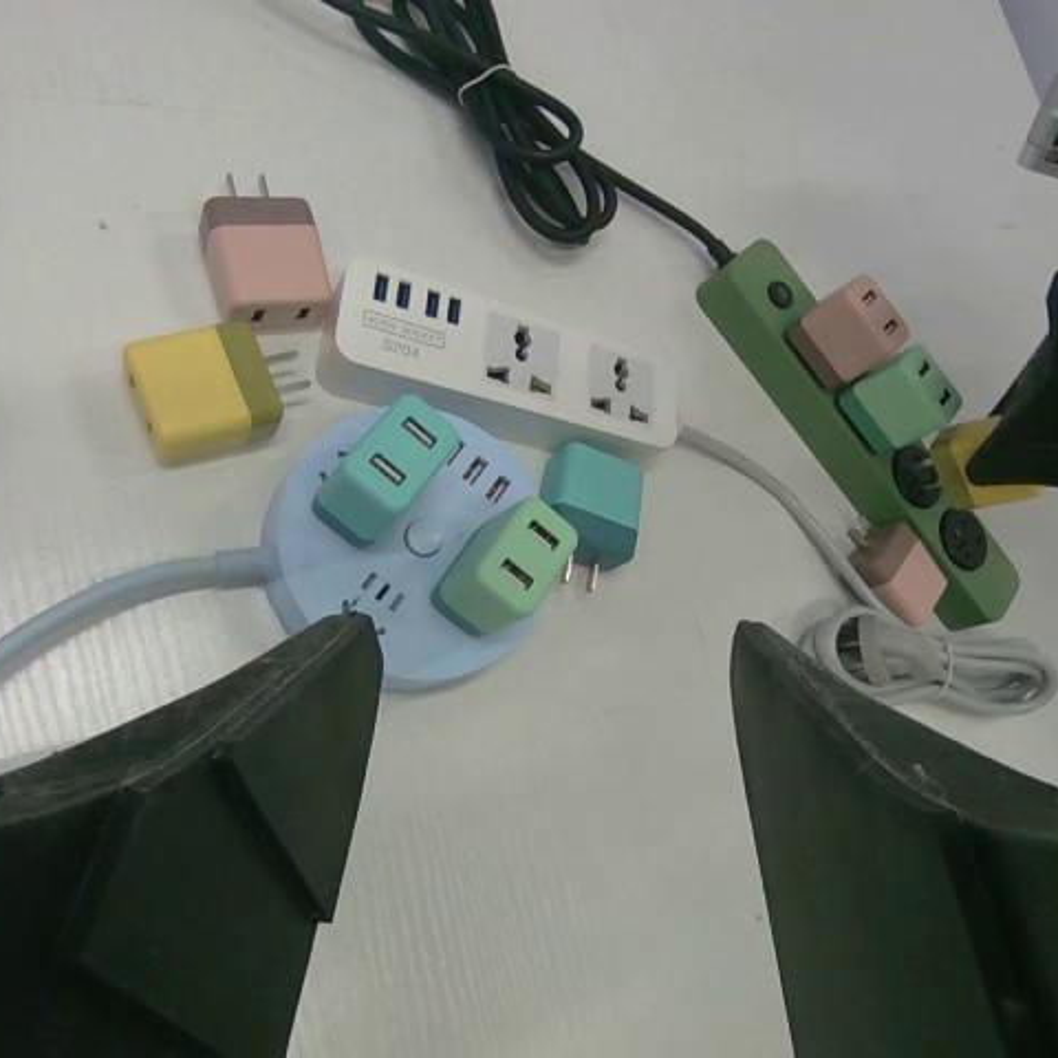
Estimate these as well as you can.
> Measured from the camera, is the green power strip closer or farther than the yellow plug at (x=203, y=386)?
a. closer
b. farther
b
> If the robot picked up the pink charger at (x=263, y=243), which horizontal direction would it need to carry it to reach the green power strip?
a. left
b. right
b
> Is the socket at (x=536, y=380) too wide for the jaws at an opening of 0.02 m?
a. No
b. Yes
b
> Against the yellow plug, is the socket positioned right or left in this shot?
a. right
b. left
a
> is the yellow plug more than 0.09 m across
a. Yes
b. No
b
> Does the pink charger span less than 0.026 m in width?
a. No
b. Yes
a
